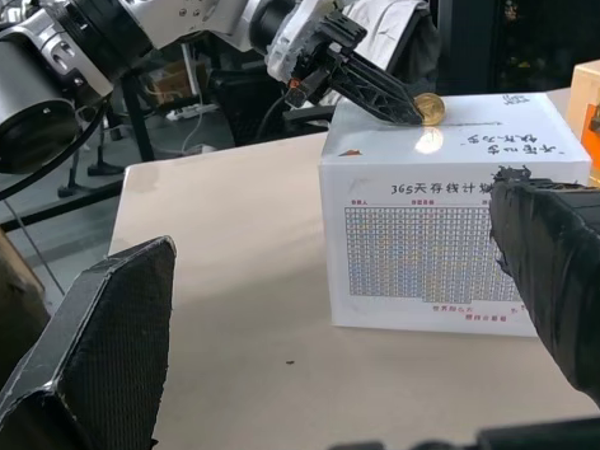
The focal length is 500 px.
Input: Estimate the true distance between the point at <61, 129> and the point at <376, 83>.
Output: I'd say 0.218 m.
Input: Depth reading at the point at <418, 151>?
Output: The camera is 0.333 m from the point at <418, 151>.
Input: What's the length of the vector from the point at <567, 329> to the point at <143, 24>?
Output: Roughly 0.326 m in a straight line.
Input: Estimate depth: the point at <567, 329>.
Output: It's 0.077 m away.
Input: Looking at this photo, what's the depth of the point at <376, 83>?
Output: Around 0.356 m.
Input: What's the depth of the point at <501, 139> in this frame?
Output: Somewhere near 0.336 m.
